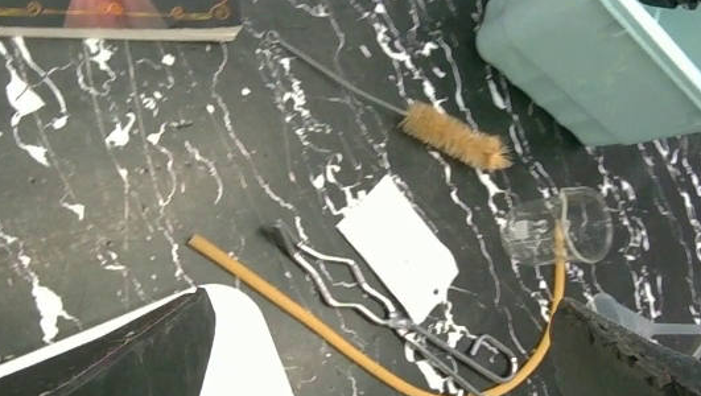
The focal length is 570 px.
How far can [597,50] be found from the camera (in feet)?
1.355

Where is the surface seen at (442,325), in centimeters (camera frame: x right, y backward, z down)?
(7.0, -41.9, 9.6)

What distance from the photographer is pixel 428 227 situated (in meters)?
0.428

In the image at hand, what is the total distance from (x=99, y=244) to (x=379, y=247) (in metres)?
0.178

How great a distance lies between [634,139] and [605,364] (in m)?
0.439

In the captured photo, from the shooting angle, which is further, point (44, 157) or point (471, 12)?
point (471, 12)

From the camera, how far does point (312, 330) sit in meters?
0.363

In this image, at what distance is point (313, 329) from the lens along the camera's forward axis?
1.192ft

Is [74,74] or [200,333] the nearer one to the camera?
[200,333]

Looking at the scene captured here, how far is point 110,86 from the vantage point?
32.8 cm

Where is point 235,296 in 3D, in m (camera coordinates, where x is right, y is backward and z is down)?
(-0.066, -0.333, 0.057)

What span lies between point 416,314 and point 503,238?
108 millimetres

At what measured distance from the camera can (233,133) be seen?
36.0cm

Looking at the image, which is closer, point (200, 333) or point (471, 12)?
point (200, 333)

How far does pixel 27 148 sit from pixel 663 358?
0.306 metres

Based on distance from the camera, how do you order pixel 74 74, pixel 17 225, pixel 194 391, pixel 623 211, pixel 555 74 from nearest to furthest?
pixel 194 391
pixel 17 225
pixel 74 74
pixel 555 74
pixel 623 211

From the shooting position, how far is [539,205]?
17.59 inches

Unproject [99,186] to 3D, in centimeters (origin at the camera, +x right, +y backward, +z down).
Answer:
(-13.4, -31.6, -0.5)

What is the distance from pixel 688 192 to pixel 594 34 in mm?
336

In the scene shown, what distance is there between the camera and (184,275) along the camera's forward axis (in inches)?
12.99

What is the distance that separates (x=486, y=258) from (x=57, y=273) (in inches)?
11.91

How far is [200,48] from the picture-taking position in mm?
359

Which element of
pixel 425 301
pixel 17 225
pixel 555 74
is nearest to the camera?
pixel 17 225
